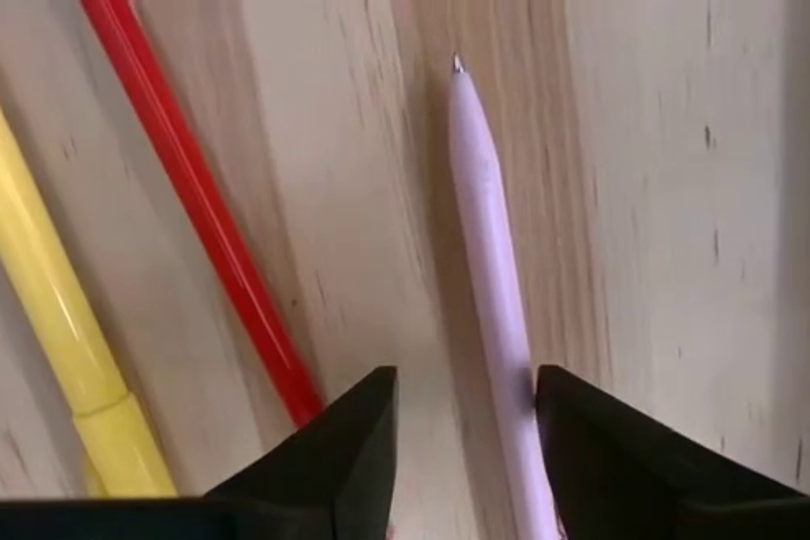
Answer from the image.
1. Which edge of the image, right or left, is the gripper closer to than the thin red stick at pixel (211,212) is?
Right.
2. Turn this photo upside down. Is the yellow pen at pixel (18,247) then to the right or left of the gripper?
Right.
3. Suppose the yellow pen at pixel (18,247) is centered in the frame; which way should the camera turn to center the pale pink pen at pixel (493,279) instead, left or right?
Right.
4. Suppose a detector swapped the horizontal pixel positions of the pale pink pen at pixel (493,279) and the thin red stick at pixel (211,212), with x growing rightward. Would the x-value it gives the thin red stick at pixel (211,212) be too small or too large?
Too large.
